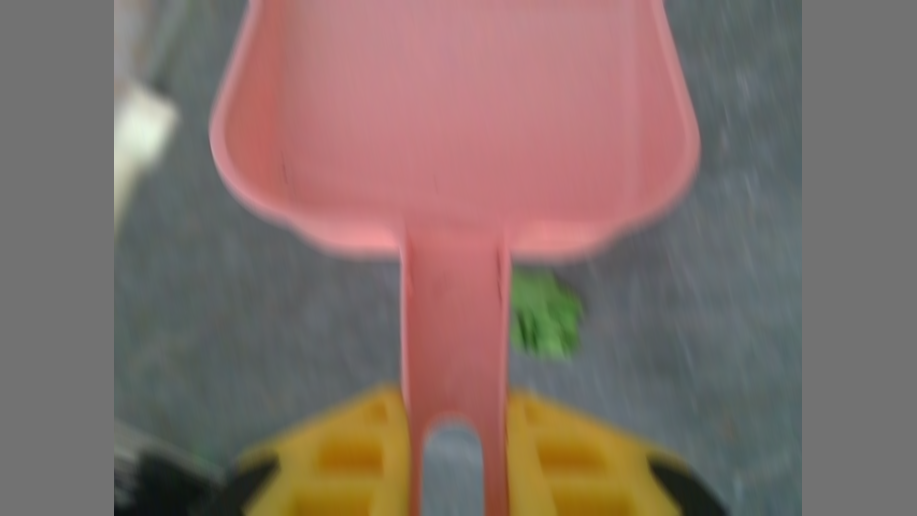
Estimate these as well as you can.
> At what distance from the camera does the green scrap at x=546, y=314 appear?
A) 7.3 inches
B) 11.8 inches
B
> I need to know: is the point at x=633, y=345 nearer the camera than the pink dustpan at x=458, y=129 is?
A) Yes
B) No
B
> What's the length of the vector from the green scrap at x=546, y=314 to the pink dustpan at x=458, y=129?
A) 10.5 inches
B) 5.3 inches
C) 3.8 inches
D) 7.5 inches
D
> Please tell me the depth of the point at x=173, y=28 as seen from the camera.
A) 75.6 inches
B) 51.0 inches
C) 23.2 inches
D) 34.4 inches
C
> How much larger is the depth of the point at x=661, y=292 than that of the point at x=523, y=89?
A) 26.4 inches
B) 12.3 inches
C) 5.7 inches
C
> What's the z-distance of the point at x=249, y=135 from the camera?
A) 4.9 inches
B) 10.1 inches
A
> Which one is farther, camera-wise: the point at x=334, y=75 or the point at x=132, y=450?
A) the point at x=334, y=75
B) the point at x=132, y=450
B
